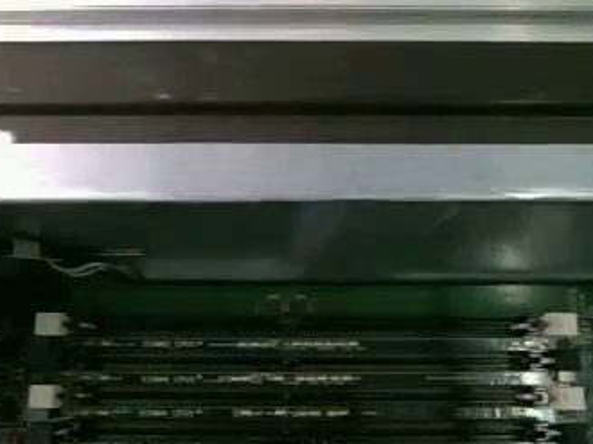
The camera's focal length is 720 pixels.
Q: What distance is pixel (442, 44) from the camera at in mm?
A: roughly 81 mm
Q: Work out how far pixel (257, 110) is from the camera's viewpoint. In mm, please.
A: roughly 79 mm
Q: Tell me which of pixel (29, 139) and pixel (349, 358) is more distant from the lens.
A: pixel (349, 358)
